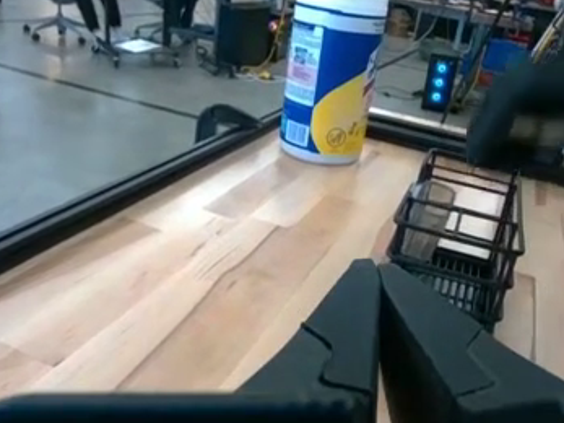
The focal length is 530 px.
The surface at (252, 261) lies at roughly 436 millimeters from the camera.
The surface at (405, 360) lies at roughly 78 millimeters from the camera.
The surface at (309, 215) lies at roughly 512 millimeters from the camera.
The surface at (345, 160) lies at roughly 667 millimeters from the camera.
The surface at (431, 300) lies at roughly 84 millimeters from the camera.
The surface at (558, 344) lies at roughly 393 millimeters from the camera.
